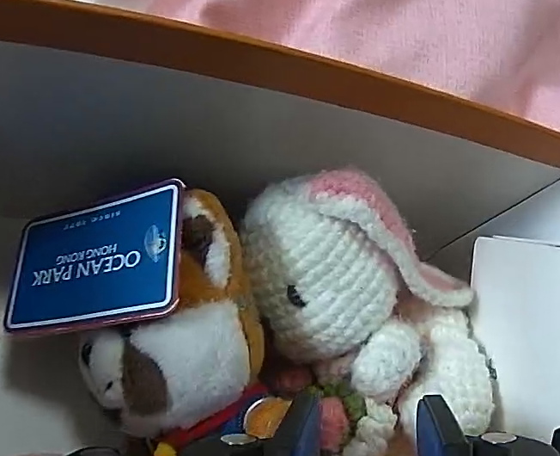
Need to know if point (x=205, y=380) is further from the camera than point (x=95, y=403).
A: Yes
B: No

B

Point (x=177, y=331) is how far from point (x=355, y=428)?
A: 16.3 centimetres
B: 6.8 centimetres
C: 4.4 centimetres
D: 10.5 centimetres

B

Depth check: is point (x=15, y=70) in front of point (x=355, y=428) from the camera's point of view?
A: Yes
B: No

A

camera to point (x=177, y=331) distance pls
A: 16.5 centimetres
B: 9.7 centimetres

A

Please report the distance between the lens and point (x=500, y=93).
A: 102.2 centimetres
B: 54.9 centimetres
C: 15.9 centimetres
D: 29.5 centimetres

D

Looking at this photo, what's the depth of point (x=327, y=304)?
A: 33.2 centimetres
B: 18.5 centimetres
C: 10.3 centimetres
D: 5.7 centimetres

B

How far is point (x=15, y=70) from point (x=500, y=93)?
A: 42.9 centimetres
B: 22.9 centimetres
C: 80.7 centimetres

B

